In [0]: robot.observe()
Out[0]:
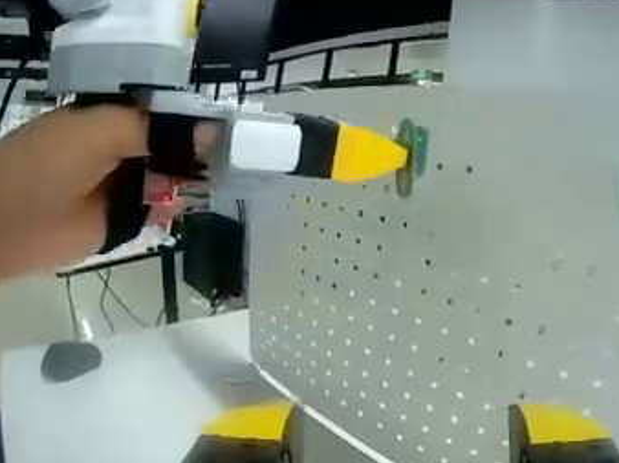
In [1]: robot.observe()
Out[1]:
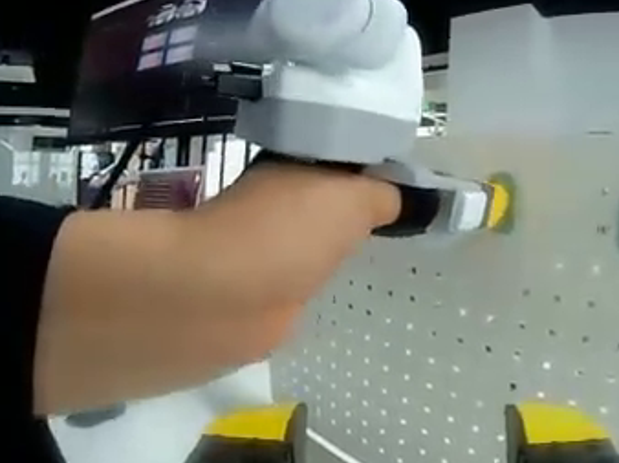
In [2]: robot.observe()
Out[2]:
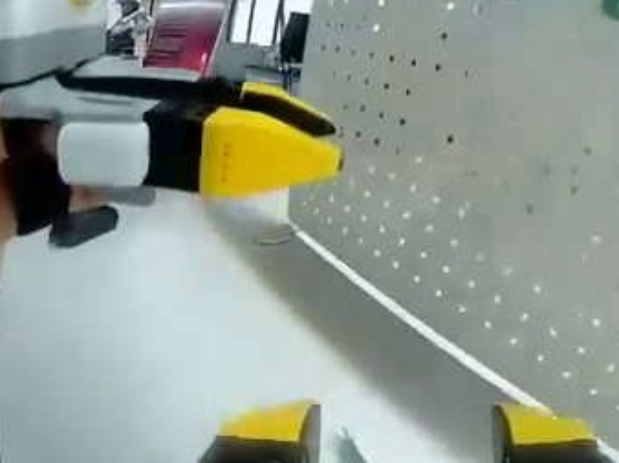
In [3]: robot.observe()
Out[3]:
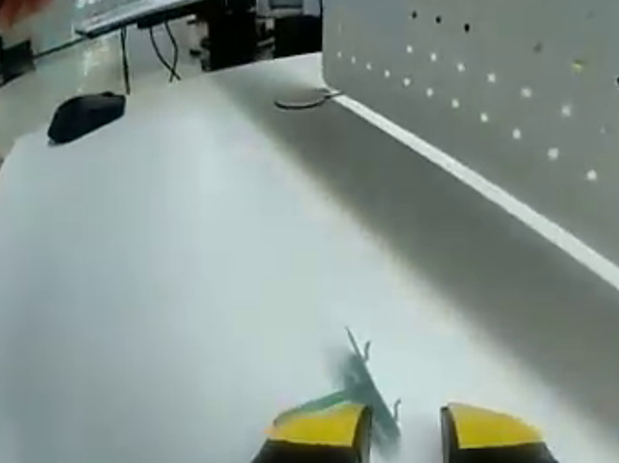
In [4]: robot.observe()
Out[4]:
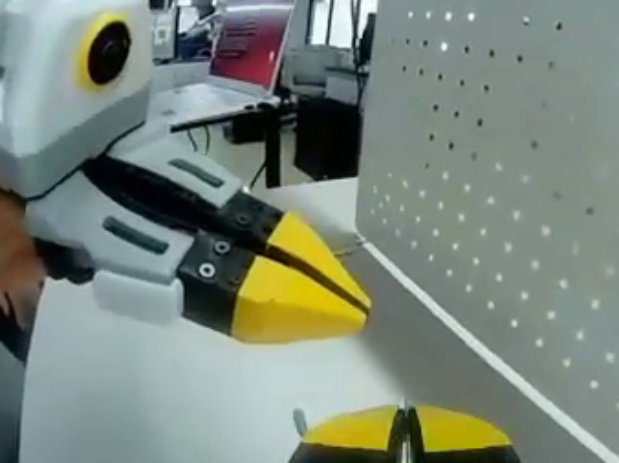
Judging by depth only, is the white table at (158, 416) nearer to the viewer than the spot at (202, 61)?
yes
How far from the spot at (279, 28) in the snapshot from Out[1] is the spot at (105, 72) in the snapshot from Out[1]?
I'd say 889 millimeters.
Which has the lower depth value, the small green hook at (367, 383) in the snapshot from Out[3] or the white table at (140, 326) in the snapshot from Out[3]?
Pretty sure it's the small green hook.
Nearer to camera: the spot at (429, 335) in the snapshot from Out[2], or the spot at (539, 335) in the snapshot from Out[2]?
The spot at (539, 335) in the snapshot from Out[2], it seems.
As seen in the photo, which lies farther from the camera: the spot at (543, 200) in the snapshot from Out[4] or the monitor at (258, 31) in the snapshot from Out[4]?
Farther: the monitor at (258, 31) in the snapshot from Out[4]
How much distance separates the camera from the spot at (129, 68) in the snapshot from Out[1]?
Depth: 761 millimeters.
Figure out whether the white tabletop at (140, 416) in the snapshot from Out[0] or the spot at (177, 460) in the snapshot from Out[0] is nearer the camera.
The spot at (177, 460) in the snapshot from Out[0].
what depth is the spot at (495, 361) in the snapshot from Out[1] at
263 millimeters, roughly.
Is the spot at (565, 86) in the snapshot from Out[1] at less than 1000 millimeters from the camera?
no
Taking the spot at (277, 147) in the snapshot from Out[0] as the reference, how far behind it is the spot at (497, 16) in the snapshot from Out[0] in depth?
by 2204 millimeters
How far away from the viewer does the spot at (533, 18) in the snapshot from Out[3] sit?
I'd say 152 millimeters.
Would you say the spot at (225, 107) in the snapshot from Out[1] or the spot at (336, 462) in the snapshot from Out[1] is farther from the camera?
The spot at (225, 107) in the snapshot from Out[1] is further away.
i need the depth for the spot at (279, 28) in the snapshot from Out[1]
Approximately 124 millimeters.
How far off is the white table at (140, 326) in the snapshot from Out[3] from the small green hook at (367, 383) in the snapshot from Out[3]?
roughly 107 millimeters
